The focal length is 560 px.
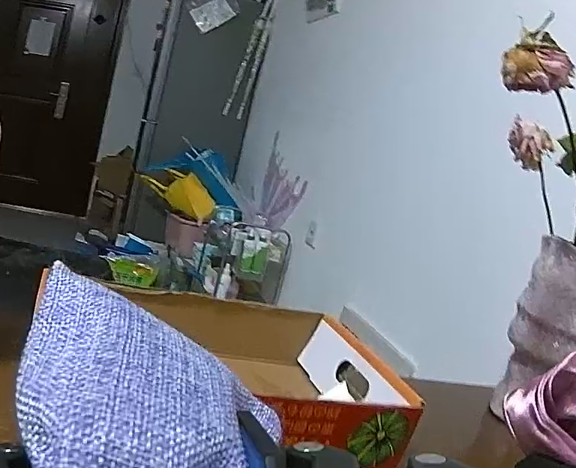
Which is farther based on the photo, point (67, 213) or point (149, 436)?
point (67, 213)

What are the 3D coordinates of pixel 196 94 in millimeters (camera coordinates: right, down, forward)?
(-478, -767, 2974)

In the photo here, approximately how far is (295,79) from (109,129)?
8.367 ft

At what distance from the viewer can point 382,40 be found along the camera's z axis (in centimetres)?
174.8

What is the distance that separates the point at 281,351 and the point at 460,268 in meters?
0.708

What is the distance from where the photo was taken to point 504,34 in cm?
118.6

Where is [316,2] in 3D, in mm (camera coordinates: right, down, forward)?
(161, -995, 2291)

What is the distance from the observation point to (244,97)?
10.077 feet

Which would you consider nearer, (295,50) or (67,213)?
(295,50)

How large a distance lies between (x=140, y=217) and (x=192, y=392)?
9.780ft

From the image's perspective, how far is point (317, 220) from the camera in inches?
79.36

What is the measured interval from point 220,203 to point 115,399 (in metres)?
2.503

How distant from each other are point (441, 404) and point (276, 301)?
1.547 meters

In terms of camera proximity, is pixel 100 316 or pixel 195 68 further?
pixel 195 68

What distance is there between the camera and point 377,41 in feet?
5.849

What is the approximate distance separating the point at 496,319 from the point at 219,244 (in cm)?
133.3

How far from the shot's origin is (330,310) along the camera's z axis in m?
1.774

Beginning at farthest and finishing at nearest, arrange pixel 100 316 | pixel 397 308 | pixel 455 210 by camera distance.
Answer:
1. pixel 397 308
2. pixel 455 210
3. pixel 100 316

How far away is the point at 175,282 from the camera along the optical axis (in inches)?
101.93

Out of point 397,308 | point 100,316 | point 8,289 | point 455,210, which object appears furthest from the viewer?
point 397,308

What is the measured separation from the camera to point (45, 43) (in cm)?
415.8

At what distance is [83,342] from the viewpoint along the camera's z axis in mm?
118

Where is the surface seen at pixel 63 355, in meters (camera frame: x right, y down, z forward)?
(-0.048, 0.026, 0.111)
